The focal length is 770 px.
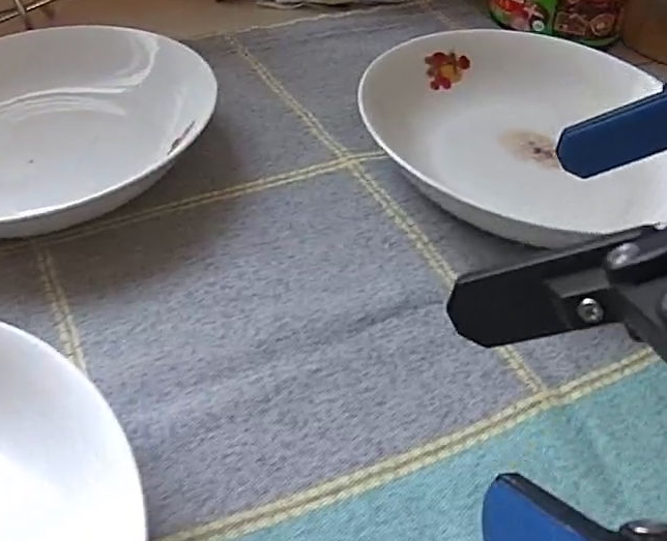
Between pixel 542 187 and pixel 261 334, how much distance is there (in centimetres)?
15.7

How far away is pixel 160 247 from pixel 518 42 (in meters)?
0.235

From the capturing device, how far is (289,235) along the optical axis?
326 millimetres

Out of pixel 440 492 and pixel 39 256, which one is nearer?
pixel 440 492

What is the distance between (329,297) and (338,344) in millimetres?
25

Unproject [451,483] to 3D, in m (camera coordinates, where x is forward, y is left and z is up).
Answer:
(0.240, -0.038, -0.067)

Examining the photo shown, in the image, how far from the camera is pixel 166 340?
0.276 meters

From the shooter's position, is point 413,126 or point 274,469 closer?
point 274,469

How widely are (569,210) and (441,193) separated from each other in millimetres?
71

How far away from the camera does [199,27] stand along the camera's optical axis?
48.4 centimetres

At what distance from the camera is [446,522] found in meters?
0.229

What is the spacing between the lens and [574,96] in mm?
409

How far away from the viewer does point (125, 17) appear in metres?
0.494

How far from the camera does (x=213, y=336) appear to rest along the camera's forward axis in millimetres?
280

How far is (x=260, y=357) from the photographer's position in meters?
0.273

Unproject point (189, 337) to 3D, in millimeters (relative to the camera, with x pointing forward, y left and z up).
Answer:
(278, 52, -24)

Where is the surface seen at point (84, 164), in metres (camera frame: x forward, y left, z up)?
(0.351, 0.116, 0.051)

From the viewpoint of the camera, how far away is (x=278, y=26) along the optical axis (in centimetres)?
48.0

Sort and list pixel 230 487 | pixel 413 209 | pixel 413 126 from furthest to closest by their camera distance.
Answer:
pixel 413 126 > pixel 413 209 > pixel 230 487

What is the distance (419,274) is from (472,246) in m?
0.029

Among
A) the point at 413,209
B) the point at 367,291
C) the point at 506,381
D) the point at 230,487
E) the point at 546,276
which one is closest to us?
the point at 546,276

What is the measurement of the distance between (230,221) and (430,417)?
0.126 meters

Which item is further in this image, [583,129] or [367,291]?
[367,291]
